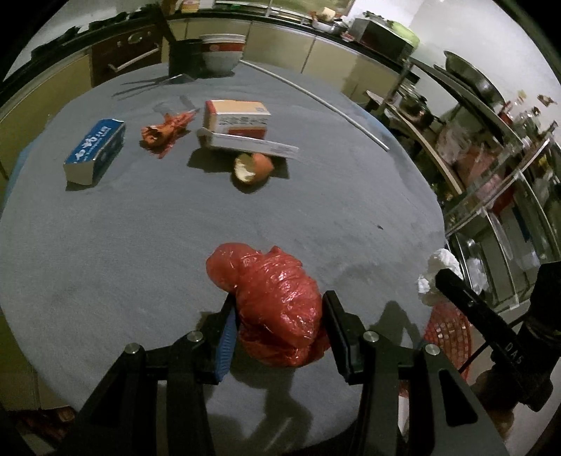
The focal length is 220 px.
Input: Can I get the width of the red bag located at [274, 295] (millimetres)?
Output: 41
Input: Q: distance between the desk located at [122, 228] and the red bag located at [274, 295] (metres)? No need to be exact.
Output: 0.17
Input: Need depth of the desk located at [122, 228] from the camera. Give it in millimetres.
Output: 169
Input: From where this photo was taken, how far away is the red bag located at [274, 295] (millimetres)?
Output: 95
